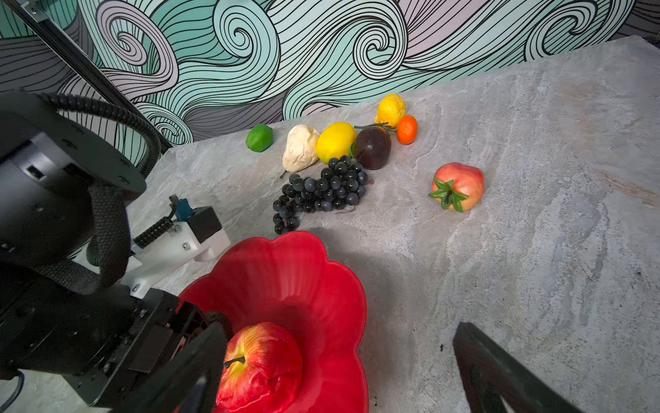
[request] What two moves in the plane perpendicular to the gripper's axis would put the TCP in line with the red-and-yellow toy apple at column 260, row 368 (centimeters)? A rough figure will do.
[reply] 7 centimeters to the left, then 12 centimeters down
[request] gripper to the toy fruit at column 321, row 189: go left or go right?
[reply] left
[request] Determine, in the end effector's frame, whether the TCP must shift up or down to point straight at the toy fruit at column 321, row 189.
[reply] down
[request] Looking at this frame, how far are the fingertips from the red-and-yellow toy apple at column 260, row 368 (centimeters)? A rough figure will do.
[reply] roughly 14 centimeters
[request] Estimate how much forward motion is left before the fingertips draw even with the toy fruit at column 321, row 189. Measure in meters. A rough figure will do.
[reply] roughly 0.24 meters
